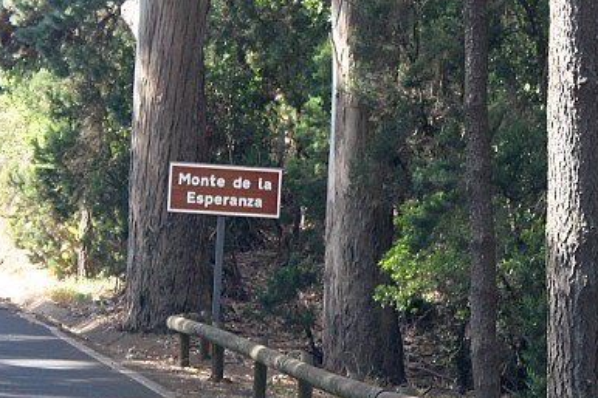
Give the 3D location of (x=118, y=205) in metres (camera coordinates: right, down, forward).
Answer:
(-4.13, 0.14, 31.33)

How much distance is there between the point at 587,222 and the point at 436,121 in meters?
7.42

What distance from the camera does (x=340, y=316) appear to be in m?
21.2

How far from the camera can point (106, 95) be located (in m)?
30.4

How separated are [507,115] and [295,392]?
190 inches

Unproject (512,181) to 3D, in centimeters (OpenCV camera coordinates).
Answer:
(272, -22, 1741)

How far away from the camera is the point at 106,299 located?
31.1 m

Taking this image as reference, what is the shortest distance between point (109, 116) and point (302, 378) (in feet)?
60.5

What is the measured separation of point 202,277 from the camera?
2447 centimetres

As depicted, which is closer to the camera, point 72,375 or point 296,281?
point 72,375

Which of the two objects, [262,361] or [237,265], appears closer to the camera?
[262,361]

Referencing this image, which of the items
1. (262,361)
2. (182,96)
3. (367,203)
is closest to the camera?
(262,361)

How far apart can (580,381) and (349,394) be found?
223 centimetres

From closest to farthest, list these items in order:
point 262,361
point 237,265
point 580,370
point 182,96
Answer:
point 580,370 < point 262,361 < point 182,96 < point 237,265

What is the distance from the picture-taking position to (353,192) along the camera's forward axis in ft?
67.2

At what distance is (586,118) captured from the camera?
11951mm

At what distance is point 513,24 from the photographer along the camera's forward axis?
1831 cm

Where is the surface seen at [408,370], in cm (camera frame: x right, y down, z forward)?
(190, 299, 2363)

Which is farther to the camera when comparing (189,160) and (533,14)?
(189,160)

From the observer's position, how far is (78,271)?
3710 cm

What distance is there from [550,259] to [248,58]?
1723 centimetres

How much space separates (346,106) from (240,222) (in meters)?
10.9

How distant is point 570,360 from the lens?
12.1 meters
